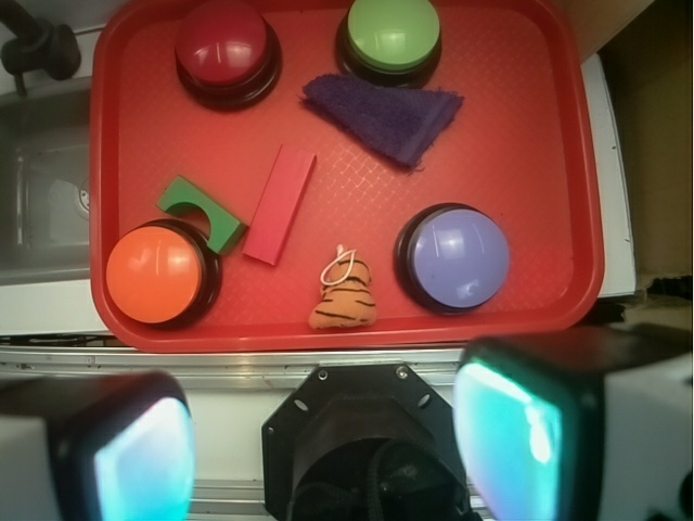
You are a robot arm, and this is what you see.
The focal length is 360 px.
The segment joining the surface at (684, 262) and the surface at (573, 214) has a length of 104 millimetres.
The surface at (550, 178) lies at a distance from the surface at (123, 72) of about 378 millimetres.
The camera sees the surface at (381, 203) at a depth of 291 millimetres.
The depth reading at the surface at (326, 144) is 292 millimetres.
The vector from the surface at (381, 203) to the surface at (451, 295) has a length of 92 millimetres.
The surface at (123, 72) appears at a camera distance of 294 millimetres.
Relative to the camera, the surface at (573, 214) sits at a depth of 293 millimetres.
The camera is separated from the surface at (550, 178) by 295 millimetres.
